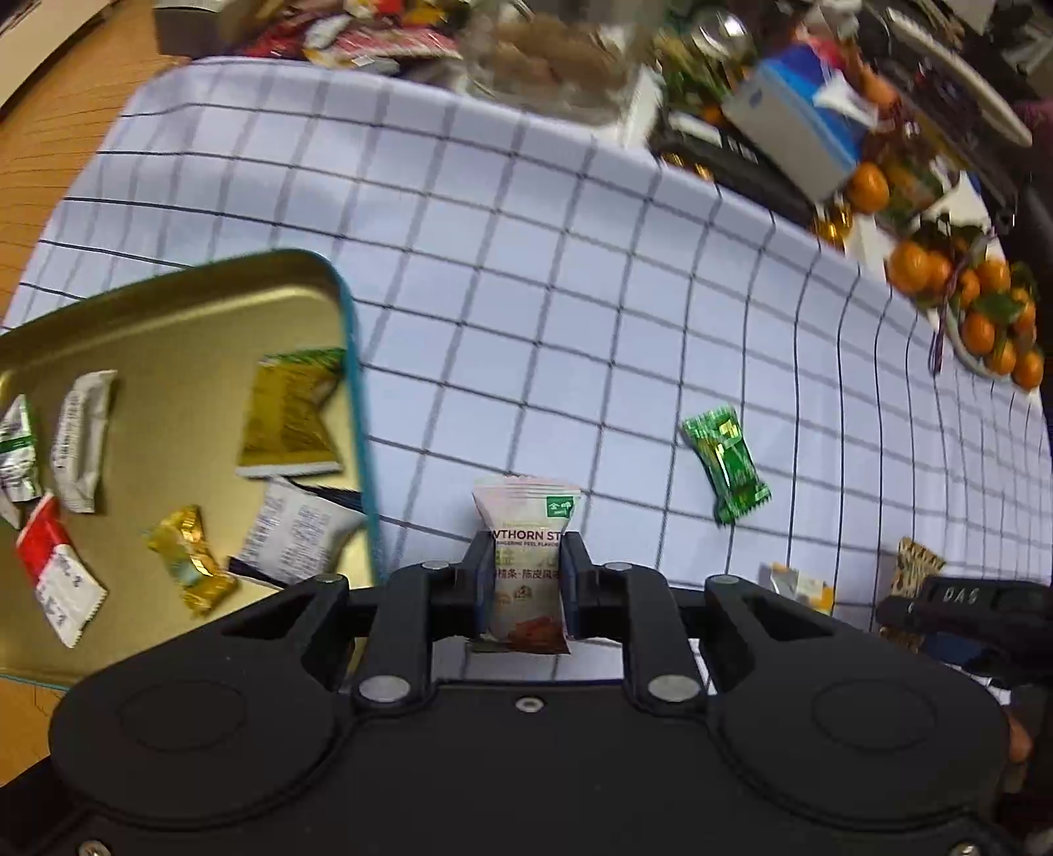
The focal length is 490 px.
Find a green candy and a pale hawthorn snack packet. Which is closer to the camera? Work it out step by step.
Green candy: at (724, 465), depth ≈ 23.9 cm
Pale hawthorn snack packet: at (527, 521), depth ≈ 15.2 cm
Compare the depths: 15.2 < 23.9
Closer to the camera: pale hawthorn snack packet
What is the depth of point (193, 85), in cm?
20.4
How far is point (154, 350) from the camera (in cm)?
21.7
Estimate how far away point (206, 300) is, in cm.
22.5
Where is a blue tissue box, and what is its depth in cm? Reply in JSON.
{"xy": [797, 112], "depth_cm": 25.1}
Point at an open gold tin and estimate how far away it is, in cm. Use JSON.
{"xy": [349, 369], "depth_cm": 20.2}
